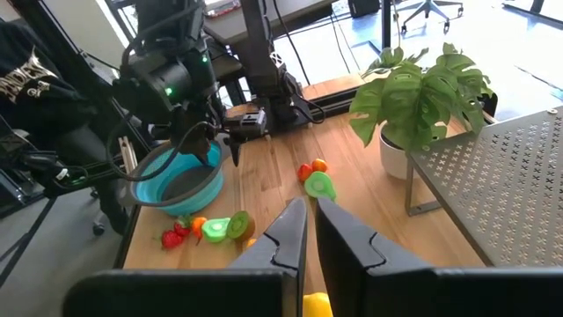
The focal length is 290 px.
the fruit located at (241, 227) breadth: 45 mm.
farther target (the lemon located at (315, 300), the strawberry located at (172, 239)): The strawberry.
estimated 3D distance, the lemon located at (315, 300) to the strawberry located at (172, 239): 288 mm.
the fruit located at (241, 227) camera range: 479 mm.
